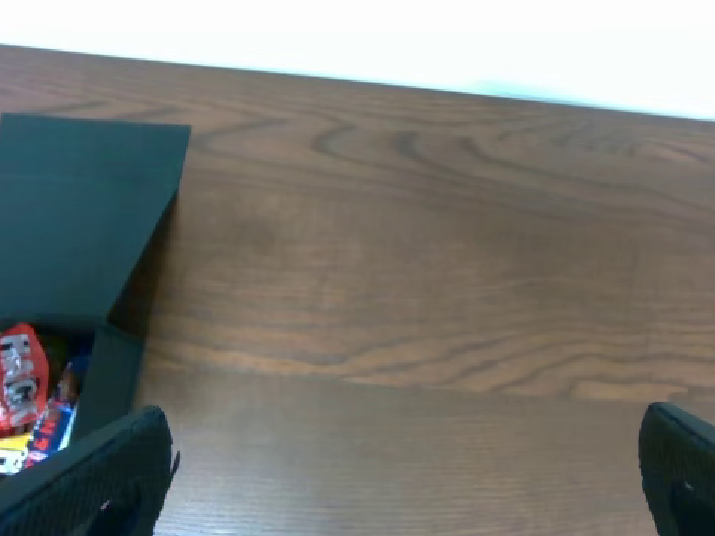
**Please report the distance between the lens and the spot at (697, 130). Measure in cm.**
56.3

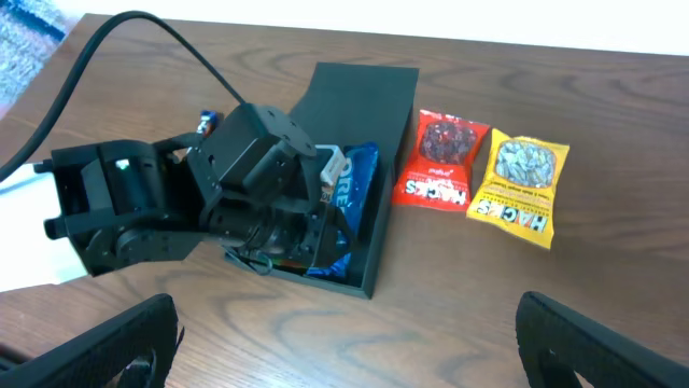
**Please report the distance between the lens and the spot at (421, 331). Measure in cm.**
46.1

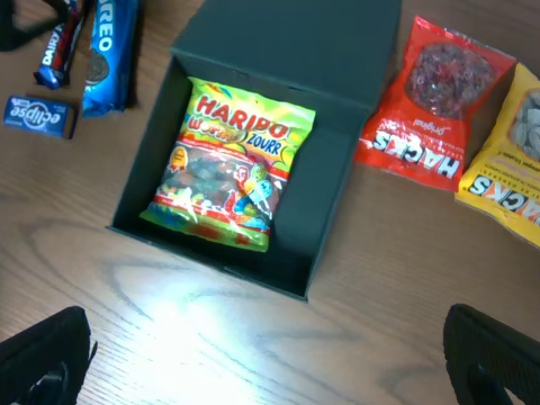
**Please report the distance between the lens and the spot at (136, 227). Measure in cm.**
37.8

